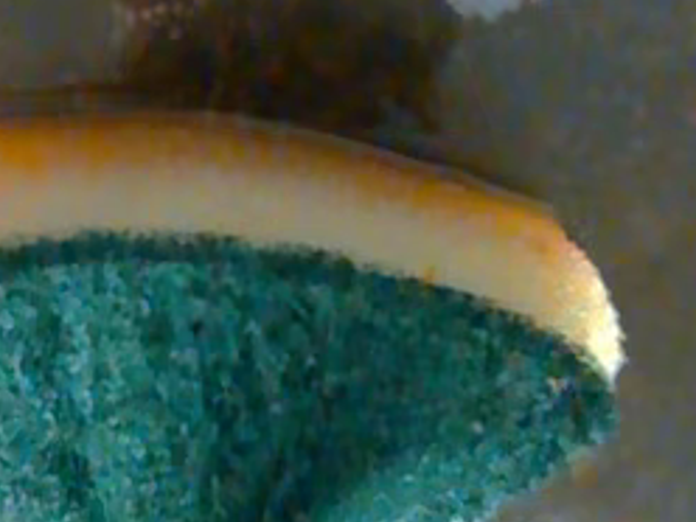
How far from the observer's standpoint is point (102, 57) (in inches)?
3.19

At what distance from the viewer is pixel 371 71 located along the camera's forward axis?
0.085 metres

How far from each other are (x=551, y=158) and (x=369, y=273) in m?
0.024

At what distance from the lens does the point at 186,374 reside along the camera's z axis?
0.244 feet

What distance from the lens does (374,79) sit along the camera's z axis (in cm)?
8.5

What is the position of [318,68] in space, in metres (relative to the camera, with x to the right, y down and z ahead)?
(-0.003, -0.017, 0.084)

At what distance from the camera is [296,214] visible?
0.253ft

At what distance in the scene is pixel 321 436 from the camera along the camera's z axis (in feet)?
0.259

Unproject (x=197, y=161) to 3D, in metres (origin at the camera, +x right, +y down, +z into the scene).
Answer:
(-0.013, -0.009, 0.077)

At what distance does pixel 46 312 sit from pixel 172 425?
0.014 metres

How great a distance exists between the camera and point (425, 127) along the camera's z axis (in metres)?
0.087

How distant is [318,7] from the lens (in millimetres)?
82

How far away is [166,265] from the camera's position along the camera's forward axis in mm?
72

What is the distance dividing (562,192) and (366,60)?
0.023 m

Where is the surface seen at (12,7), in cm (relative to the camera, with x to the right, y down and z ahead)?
(-3.0, -2.3, 7.9)
